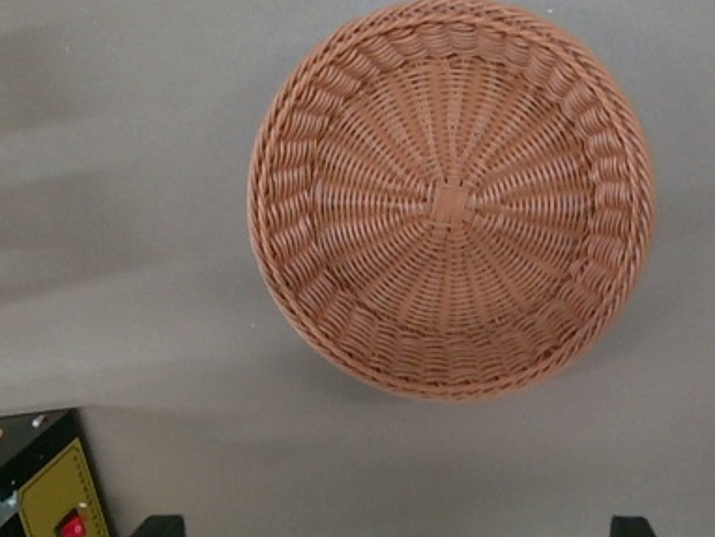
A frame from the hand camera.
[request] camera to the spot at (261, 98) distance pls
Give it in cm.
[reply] 57.8 cm
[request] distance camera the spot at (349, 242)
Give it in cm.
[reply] 58.4 cm
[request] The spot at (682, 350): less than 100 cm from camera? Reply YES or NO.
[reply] YES
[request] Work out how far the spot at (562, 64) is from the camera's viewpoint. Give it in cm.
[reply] 48.7 cm
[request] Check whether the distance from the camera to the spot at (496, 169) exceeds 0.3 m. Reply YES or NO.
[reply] YES
